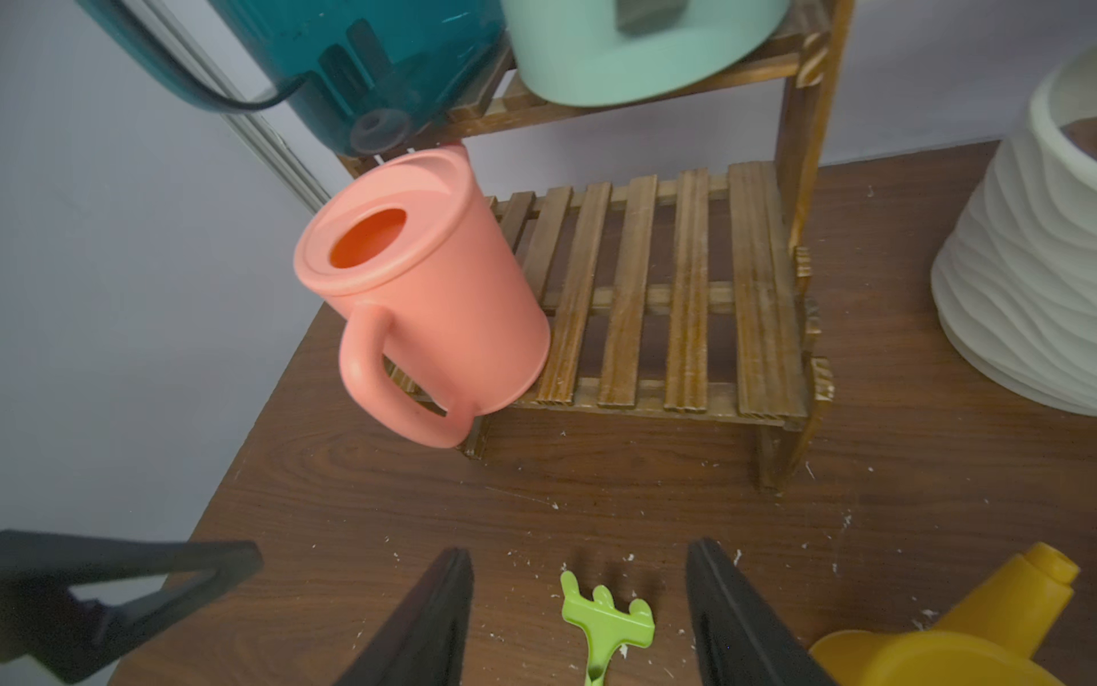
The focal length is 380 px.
> How wide should I open the fingers to get around the pink watering can?
approximately 9.5 centimeters
> please estimate depth for the pink watering can
approximately 16.5 centimeters
